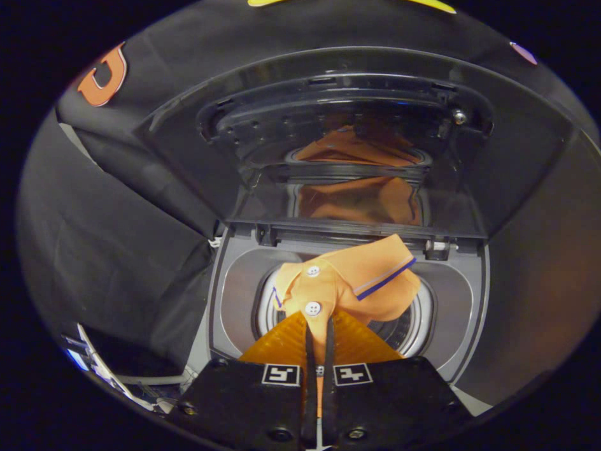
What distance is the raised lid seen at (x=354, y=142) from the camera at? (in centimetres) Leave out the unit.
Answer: 11.0
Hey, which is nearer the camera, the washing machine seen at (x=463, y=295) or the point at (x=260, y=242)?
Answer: washing machine seen at (x=463, y=295)
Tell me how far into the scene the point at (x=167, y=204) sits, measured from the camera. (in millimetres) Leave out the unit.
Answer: 787
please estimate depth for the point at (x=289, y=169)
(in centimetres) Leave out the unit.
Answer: 15.1
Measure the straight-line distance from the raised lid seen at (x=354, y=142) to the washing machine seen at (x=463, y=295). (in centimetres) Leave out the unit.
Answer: 21.2
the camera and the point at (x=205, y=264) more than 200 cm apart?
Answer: no
